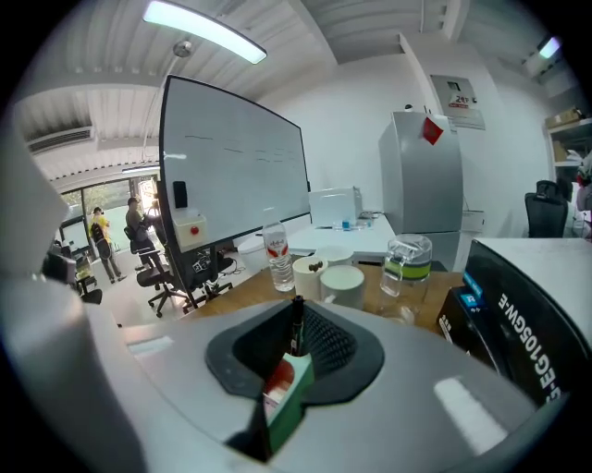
Q: How far apart are the tall grey cabinet at (x=421, y=175) and point (x=227, y=272) in real space, point to point, in cm? Tell me briefly.
A: Looks like 255.6 cm.
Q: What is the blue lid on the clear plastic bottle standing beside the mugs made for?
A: The bottle beside the mugs doesn't have a blue lid; its cap is clear or whitish.
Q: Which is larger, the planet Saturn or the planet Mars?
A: Saturn
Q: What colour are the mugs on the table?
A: White
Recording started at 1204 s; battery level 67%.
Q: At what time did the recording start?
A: The recording started at 1204 s.
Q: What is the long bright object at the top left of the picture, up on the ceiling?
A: It is a ceiling light.
